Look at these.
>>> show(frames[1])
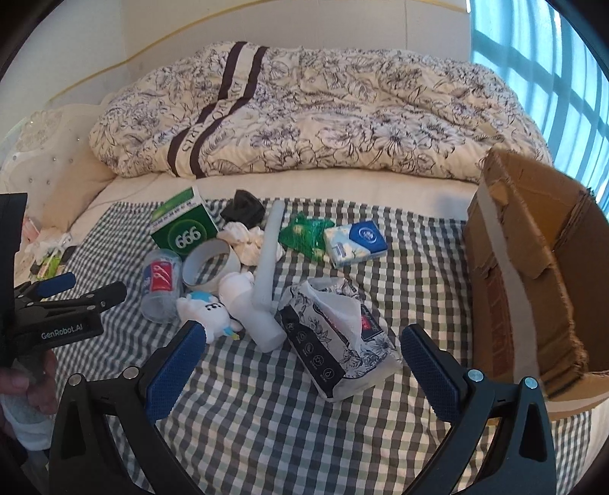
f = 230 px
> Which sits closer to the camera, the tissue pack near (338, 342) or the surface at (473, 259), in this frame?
tissue pack near (338, 342)
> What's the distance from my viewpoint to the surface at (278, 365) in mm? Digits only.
224
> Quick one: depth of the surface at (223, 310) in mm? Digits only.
246
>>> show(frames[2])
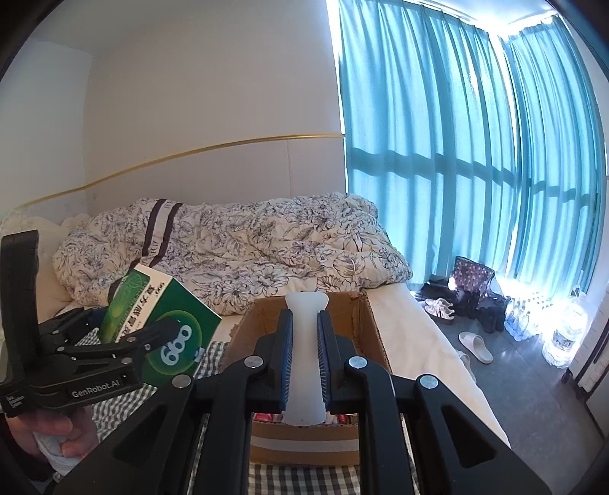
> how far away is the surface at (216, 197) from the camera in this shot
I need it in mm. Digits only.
1335
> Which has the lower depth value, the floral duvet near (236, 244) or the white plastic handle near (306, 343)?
white plastic handle
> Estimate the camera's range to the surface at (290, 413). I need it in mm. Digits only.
99
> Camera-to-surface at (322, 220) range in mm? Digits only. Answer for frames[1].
327
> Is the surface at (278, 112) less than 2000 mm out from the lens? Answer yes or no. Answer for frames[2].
yes
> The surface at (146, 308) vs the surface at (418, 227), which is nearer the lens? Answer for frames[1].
surface at (146, 308)
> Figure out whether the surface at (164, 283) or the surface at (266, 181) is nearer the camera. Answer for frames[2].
surface at (164, 283)
